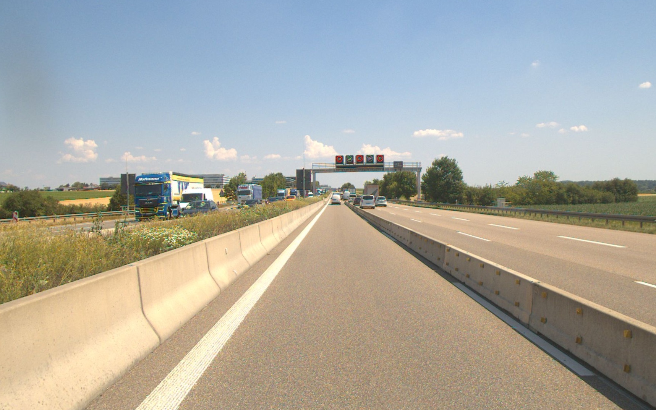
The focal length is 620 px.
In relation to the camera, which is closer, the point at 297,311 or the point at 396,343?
the point at 396,343

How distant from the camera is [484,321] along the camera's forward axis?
25.5 ft

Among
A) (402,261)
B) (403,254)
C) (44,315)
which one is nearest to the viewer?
(44,315)

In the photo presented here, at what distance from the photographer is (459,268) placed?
39.1 feet

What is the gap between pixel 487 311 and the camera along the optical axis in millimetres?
8557

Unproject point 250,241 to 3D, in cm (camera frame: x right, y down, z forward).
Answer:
(-185, 82, 1470)

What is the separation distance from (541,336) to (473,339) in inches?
34.1

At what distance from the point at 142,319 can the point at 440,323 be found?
3597 millimetres

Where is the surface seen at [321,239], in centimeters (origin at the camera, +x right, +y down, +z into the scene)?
(-23, 123, 2289)

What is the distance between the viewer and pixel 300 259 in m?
15.6

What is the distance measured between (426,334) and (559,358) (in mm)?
1569

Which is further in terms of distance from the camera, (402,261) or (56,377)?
(402,261)

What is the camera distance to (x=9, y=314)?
390cm

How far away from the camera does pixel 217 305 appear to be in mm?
8921

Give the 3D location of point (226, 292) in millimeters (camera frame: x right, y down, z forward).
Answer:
(-1662, 1355, 10162)

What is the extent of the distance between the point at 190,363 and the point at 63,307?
1.46 meters

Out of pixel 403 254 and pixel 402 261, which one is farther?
pixel 403 254

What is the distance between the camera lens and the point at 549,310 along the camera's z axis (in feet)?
23.0

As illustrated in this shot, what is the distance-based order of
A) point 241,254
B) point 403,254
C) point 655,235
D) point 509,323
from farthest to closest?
1. point 655,235
2. point 403,254
3. point 241,254
4. point 509,323

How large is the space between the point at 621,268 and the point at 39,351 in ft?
42.7

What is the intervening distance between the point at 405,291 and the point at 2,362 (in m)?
7.28

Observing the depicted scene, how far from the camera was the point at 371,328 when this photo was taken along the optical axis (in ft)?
24.5

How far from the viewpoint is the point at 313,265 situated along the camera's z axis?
1418 cm
